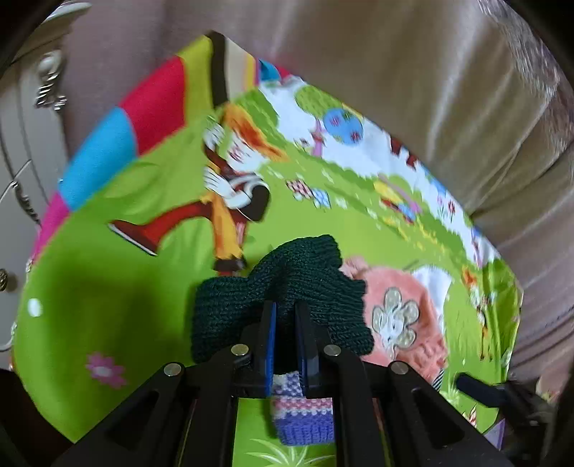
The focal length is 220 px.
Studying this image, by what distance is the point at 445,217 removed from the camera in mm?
491

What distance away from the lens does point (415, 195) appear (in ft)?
1.534

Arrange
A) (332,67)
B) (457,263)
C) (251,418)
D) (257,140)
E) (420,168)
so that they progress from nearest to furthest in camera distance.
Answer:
(251,418) → (257,140) → (332,67) → (457,263) → (420,168)

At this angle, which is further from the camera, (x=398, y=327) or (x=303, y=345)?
(x=398, y=327)

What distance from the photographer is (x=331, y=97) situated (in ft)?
1.302

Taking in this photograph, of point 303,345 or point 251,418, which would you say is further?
point 251,418

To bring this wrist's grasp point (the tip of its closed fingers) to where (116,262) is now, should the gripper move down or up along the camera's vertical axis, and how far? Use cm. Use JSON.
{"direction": "up", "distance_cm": 2.6}

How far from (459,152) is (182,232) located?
1.963 ft

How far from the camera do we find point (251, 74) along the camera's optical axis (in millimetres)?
269

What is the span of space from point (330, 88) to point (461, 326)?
54.2cm

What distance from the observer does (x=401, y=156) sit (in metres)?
0.450

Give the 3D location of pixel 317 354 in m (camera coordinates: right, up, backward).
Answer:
(0.013, -0.040, -0.075)

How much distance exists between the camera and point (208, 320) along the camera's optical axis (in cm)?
11.7

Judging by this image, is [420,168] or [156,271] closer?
[156,271]

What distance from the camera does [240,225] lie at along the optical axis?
20.3 centimetres

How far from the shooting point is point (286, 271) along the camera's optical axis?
13.3 cm

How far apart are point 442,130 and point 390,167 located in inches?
6.67

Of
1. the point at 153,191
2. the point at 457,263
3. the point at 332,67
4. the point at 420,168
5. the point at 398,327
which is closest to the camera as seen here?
the point at 153,191

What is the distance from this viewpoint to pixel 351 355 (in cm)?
7.3

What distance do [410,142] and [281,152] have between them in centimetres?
34.9

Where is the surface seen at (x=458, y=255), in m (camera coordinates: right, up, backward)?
(0.450, -0.021, -0.438)

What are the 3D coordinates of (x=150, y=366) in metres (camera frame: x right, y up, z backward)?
(-0.079, -0.071, -0.101)

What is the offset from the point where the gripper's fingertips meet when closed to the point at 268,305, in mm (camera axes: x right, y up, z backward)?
(-7, 6, 22)

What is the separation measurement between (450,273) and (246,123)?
46.6 centimetres

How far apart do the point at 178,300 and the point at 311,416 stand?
11.8 cm

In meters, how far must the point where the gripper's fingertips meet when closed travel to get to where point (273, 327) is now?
0.036

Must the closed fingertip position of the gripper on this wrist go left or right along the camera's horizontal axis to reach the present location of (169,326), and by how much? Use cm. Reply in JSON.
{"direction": "left", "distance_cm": 7.3}
